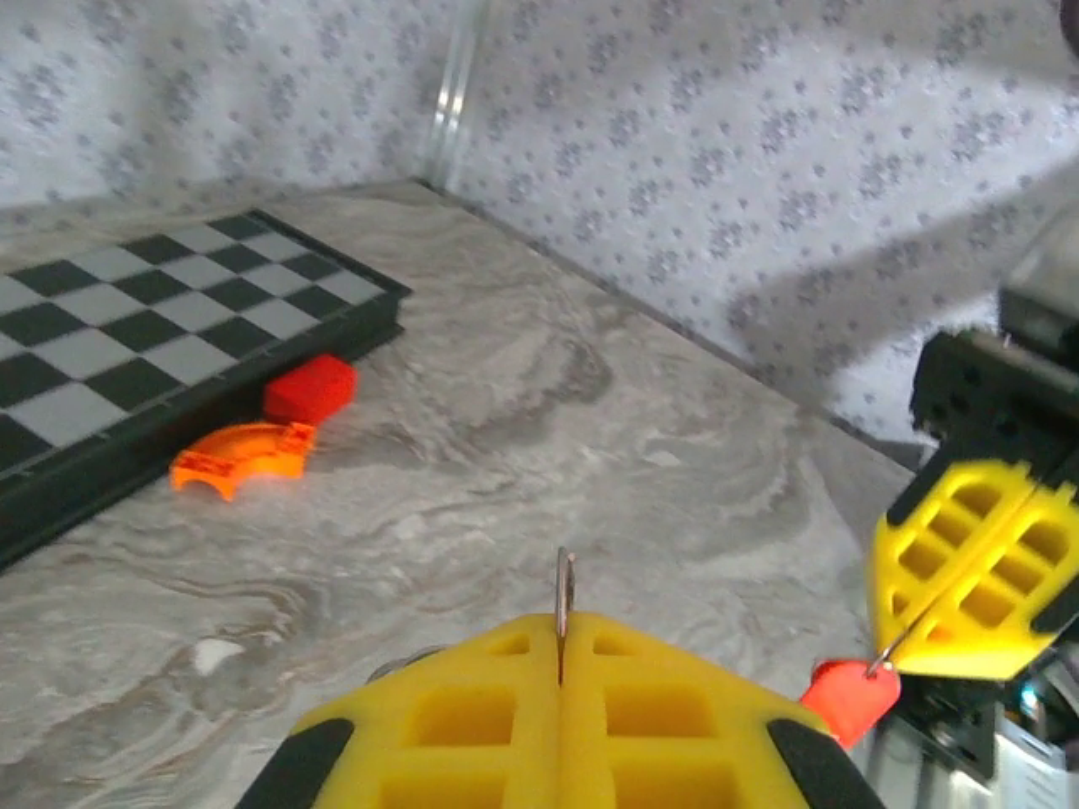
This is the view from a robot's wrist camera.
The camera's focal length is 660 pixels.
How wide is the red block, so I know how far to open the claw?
about 4 centimeters
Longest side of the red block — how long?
about 7 centimeters
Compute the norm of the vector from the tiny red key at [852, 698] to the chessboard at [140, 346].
about 43 centimeters
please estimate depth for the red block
about 45 centimeters
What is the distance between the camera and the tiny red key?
about 20 centimeters
